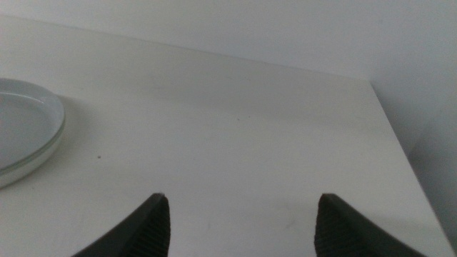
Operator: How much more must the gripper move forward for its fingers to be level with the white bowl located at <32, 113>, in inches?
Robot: 10.4 in more.
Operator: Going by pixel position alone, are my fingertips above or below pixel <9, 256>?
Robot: In the frame, the fingertips are above pixel <9, 256>.
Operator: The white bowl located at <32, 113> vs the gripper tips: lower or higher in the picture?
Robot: In the picture, the white bowl located at <32, 113> appears higher than the gripper tips.
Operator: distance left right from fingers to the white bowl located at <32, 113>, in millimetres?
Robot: 238 mm to the left, approximately.
